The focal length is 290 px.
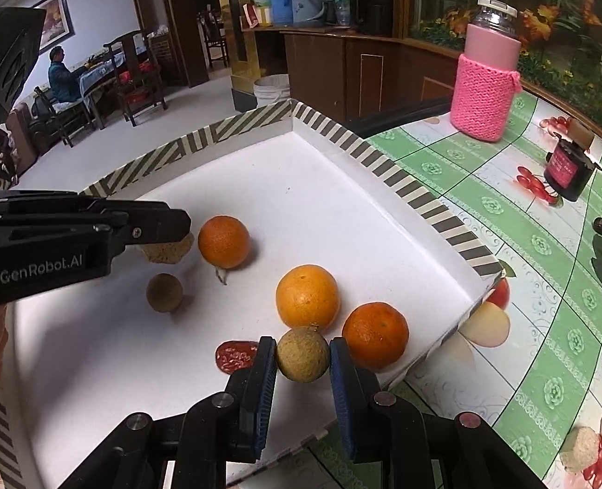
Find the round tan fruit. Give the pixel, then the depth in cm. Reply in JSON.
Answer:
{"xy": [304, 354], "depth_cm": 10.5}

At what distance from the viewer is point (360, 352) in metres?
0.121

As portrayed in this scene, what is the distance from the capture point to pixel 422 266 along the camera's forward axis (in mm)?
169

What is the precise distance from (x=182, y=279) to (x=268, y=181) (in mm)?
101

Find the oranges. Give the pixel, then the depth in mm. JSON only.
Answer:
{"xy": [307, 296], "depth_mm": 130}

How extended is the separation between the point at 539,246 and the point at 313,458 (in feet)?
0.766

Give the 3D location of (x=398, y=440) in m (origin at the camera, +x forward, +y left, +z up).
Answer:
(0.056, -0.025, -0.048)

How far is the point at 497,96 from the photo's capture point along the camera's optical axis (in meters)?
0.238

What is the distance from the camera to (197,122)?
2128mm

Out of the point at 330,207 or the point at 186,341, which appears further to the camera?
the point at 330,207

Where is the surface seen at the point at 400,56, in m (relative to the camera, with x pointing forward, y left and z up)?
(1.031, -0.439, 0.857)

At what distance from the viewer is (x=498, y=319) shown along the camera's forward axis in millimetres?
146

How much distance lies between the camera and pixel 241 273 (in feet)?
0.559

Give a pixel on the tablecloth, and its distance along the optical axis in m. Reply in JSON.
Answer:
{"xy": [526, 370], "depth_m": 0.121}

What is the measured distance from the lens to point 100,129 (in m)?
2.583

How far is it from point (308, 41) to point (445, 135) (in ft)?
4.030

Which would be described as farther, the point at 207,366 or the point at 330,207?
the point at 330,207

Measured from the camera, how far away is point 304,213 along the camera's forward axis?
199mm

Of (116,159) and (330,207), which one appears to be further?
(116,159)

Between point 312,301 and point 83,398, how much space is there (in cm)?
15.6
